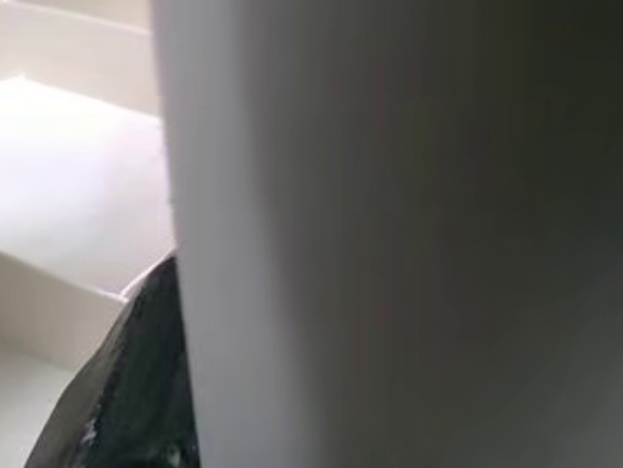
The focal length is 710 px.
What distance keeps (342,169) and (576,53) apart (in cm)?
1.8

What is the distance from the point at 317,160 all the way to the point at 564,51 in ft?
0.062

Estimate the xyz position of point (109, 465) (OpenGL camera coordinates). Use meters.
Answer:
(-0.016, -0.019, -0.060)

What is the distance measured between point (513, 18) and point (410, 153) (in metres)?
0.012

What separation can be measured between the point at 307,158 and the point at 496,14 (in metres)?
0.017

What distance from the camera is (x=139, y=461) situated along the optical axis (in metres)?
0.060

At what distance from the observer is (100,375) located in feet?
0.219

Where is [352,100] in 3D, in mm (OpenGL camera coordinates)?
(3, 9, -50)

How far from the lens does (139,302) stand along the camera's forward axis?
7.2 centimetres

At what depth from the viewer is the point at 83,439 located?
2.42 inches

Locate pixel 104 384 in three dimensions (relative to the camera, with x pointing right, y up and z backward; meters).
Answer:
(-0.018, -0.013, -0.065)

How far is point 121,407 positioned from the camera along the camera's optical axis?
0.063 m

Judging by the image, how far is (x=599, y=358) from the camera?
0.056 metres

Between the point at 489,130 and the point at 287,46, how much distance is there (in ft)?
0.051

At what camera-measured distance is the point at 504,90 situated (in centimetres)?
4.7

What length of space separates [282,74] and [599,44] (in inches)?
0.86

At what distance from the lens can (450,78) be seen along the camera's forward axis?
4.7 cm

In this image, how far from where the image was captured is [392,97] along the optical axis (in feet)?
0.160
